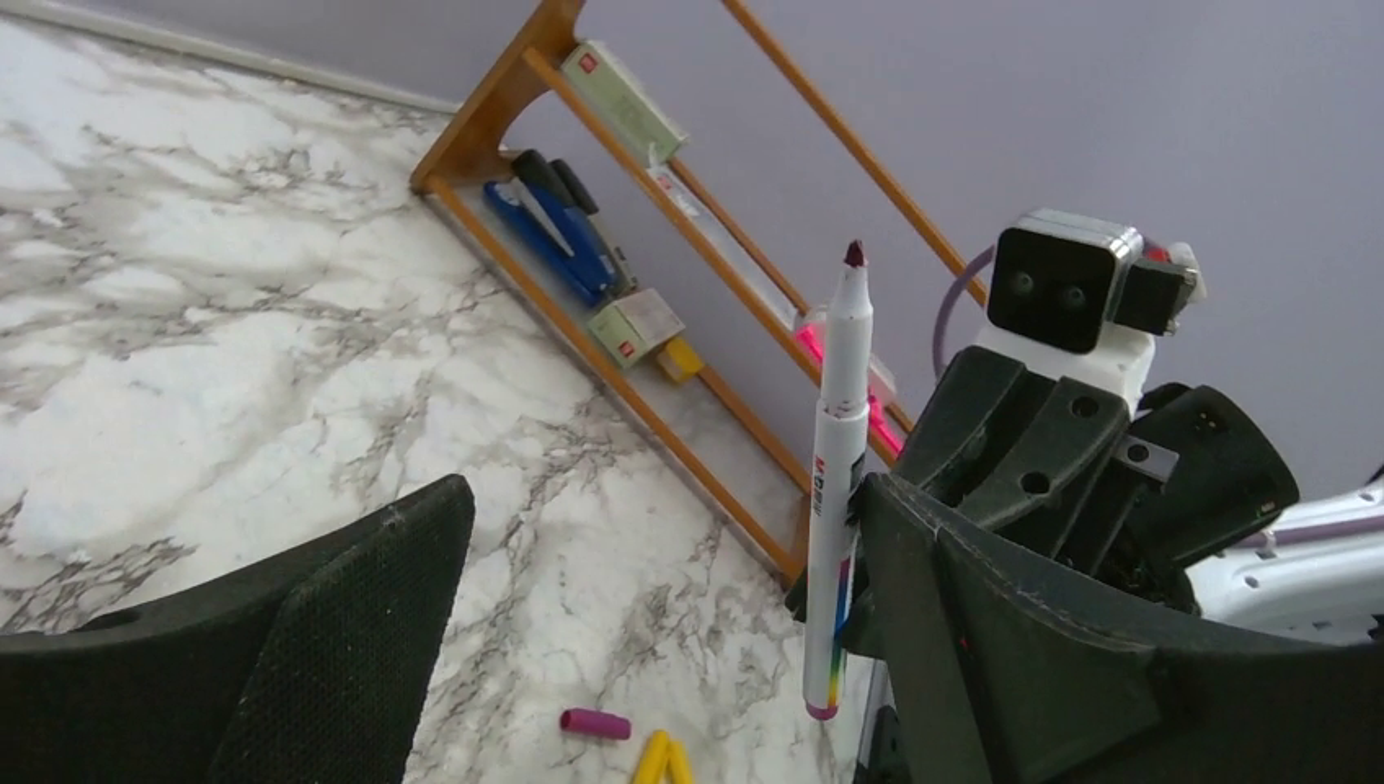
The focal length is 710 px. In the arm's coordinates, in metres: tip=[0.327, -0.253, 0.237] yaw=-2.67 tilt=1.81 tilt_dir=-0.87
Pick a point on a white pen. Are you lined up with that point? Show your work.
White pen: at (842, 409)
Spot straight below the gripper: (664, 488)
Error right in the image ≈ 0.008 m
Error up in the image ≈ -0.005 m, after correcting for the viewing angle (in raw pixels, the point is above the landing spot)
Image right, in the arm's axes = (cos(yaw), sin(yaw)) = (cos(-2.67), sin(-2.67)) = (-0.891, -0.454)
Image up, in the arm's axes = (-sin(yaw), cos(yaw)) = (0.454, -0.891)
Move = error right × image right + error up × image up = 0.008 × (-0.891, -0.454) + (-0.005) × (0.454, -0.891) = (-0.009, 0.001) m
New position = tip + move = (0.327, -0.253) + (-0.009, 0.001) = (0.318, -0.252) m
Distance to move = √((-0.009)² + 0.001²) = 0.009 m
Lined up (within 0.02 m)? 0.009 < 0.02, so yes
